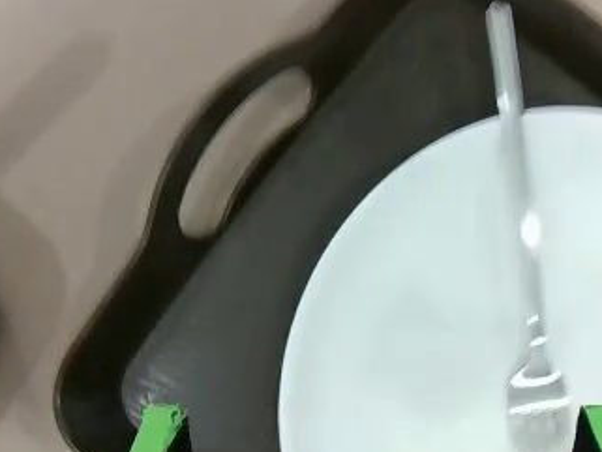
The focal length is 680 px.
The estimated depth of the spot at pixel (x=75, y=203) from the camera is 30.9 cm.
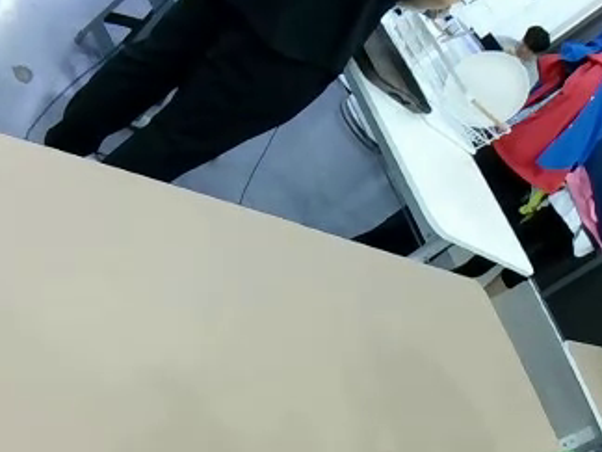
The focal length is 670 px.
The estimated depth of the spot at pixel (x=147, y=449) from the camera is 47.2 cm.
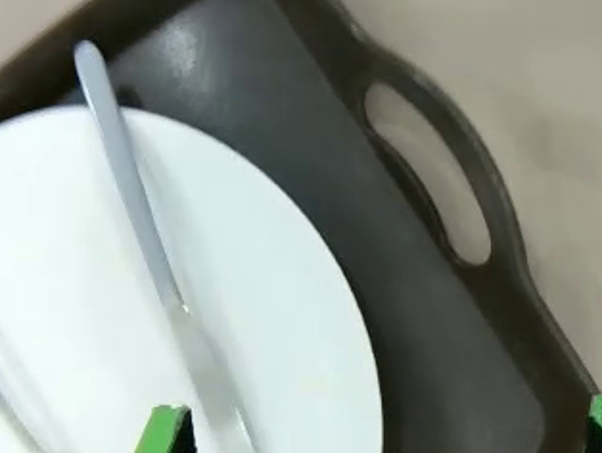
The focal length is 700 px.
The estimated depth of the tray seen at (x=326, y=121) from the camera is 29.5 cm.
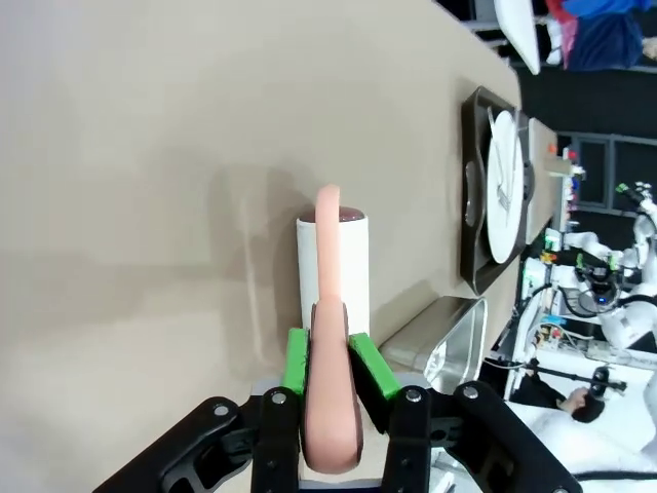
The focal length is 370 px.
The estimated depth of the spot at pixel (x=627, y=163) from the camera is 304.4 cm.
